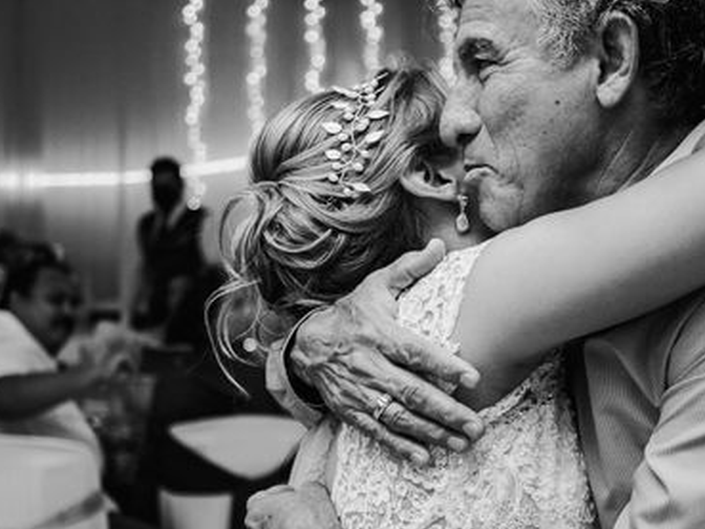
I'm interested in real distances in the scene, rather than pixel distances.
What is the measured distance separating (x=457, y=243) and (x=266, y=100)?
9730 millimetres

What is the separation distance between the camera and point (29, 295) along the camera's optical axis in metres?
3.86

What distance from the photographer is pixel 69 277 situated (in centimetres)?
398

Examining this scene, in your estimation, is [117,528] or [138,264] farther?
[138,264]

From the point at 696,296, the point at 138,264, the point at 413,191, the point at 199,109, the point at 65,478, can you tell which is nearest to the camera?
the point at 696,296

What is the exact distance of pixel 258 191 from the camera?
1440 millimetres

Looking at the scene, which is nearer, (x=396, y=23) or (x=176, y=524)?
(x=176, y=524)

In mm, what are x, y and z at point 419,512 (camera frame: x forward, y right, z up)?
(1169, 63, -233)

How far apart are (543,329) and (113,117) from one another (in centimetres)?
1006

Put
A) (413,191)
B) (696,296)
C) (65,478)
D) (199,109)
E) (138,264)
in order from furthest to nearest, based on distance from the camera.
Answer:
1. (199,109)
2. (138,264)
3. (65,478)
4. (413,191)
5. (696,296)

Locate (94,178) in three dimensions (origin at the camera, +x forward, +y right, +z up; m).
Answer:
(10.79, -2.21, 0.74)

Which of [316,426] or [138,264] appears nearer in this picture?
[316,426]

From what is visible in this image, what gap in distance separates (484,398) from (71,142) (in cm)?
995

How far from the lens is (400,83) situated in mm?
1451

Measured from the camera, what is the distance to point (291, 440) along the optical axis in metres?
3.65

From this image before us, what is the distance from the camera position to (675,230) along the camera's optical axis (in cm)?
104

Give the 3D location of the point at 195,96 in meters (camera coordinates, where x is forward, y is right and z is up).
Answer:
(10.88, -1.35, 1.45)

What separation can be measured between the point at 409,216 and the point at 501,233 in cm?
22

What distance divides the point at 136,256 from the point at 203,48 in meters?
2.48

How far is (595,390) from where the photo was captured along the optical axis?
3.83 ft

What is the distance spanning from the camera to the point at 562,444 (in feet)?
3.95

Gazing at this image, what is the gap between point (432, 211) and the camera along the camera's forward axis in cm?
140

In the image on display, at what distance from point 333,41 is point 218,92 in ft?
3.57
